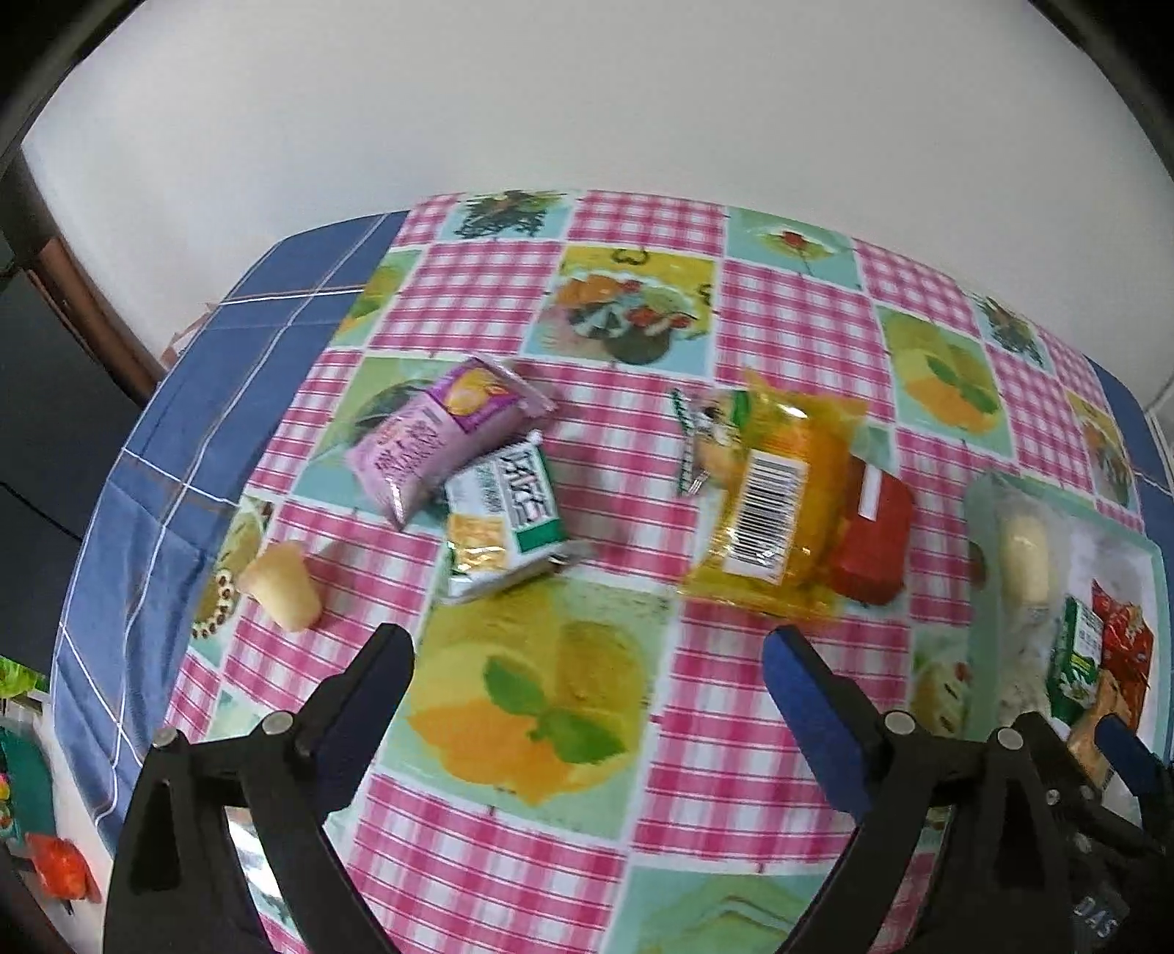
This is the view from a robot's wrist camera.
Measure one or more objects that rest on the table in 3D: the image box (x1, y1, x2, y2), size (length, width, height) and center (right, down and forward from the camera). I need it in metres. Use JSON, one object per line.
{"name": "yellow snack package", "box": [680, 372, 867, 619], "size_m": [0.087, 0.071, 0.059], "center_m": [0.086, 0.011, 0.184]}
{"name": "purple snack package", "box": [346, 357, 555, 529], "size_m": [0.101, 0.052, 0.035], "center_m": [-0.073, -0.021, 0.230]}

